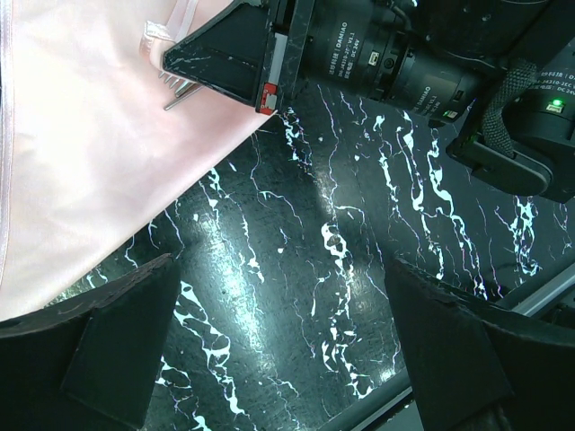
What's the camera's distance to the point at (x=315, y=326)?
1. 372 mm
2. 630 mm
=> 1
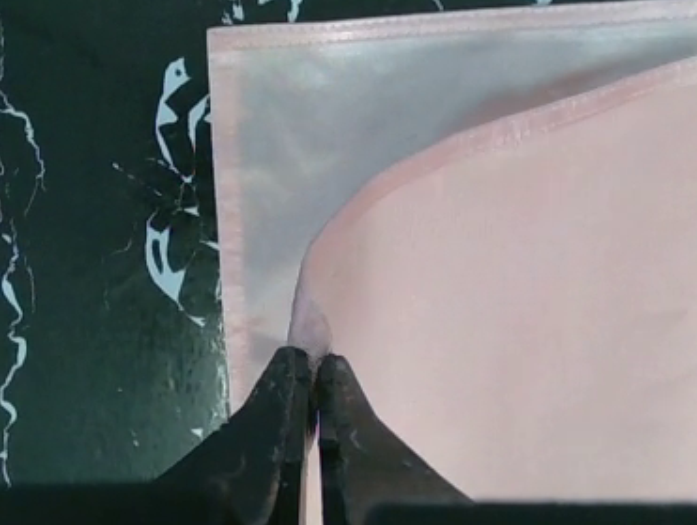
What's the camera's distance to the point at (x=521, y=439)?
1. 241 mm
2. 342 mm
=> 1
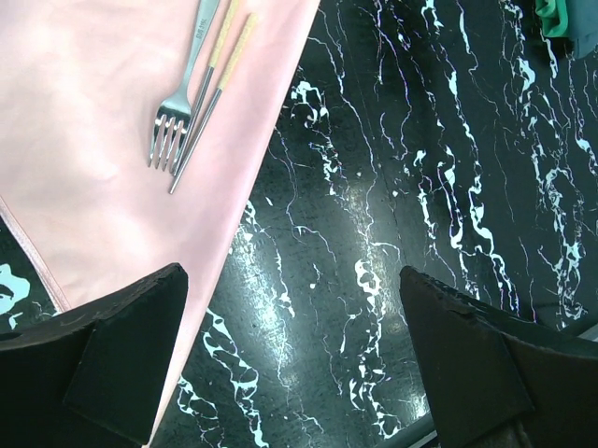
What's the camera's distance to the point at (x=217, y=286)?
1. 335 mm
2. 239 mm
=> 1
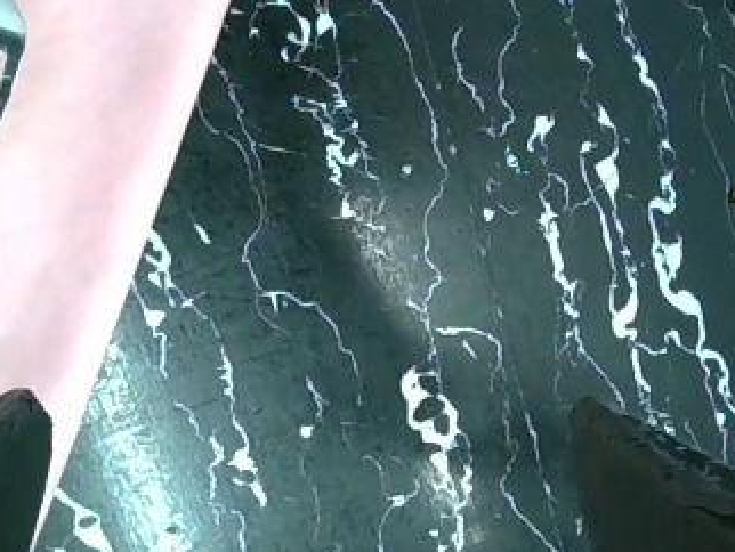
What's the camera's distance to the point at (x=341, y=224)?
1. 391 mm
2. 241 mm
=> 1
